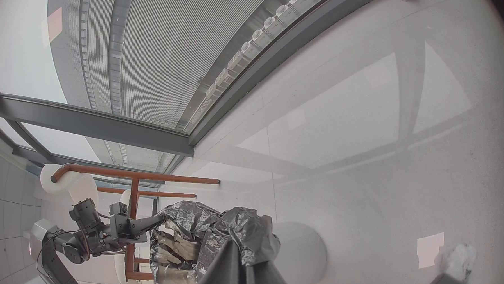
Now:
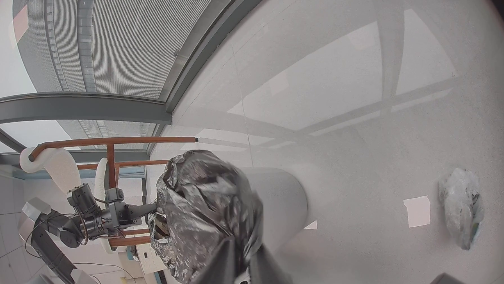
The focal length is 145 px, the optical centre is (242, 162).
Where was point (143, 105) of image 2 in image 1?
[167, 135]
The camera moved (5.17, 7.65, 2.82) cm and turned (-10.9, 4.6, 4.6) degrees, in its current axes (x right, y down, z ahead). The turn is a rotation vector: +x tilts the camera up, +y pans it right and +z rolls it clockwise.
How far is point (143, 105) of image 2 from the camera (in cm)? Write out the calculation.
Match in image 1: (167, 135)
Lens distortion: too large to triangulate
Depth ≈ 91.5 cm
